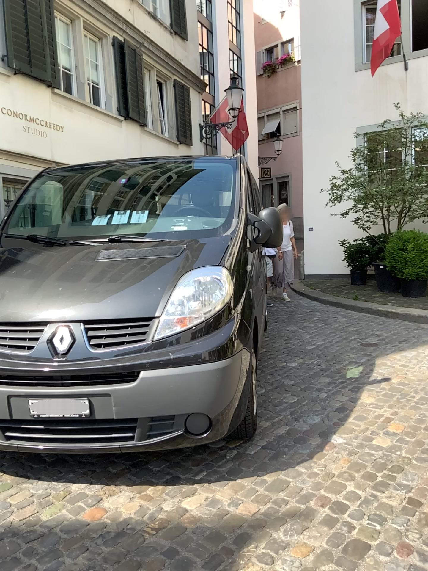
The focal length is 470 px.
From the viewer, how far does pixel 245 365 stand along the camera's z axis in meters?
2.50

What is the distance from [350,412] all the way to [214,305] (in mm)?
1400

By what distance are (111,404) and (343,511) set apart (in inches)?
47.1

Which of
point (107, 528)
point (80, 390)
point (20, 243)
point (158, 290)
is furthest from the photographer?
point (20, 243)

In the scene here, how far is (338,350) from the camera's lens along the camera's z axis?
482 cm

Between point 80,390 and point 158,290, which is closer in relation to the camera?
point 80,390

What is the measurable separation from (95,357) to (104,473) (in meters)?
0.74

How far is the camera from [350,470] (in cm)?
254

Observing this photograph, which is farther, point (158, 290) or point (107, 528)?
point (158, 290)

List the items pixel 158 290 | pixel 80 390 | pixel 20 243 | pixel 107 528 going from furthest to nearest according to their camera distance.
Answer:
pixel 20 243 → pixel 158 290 → pixel 80 390 → pixel 107 528

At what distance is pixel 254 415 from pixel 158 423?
2.74 feet

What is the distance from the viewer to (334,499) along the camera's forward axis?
2.28 meters

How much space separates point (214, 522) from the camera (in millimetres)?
2143

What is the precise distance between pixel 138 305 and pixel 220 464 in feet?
3.29

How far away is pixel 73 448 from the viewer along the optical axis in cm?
246

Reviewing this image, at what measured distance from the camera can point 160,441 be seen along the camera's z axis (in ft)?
8.00

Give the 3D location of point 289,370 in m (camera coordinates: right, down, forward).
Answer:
(0.67, 0.77, 4.25)

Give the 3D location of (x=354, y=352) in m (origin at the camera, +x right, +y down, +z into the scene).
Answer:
(1.39, 0.68, 4.73)

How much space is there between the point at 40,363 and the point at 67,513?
2.39 feet

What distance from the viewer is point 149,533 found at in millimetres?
2080

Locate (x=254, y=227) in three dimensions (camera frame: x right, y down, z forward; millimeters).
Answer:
(266, -381, 3213)

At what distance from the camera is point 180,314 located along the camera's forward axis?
2.53 m

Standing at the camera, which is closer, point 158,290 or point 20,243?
point 158,290
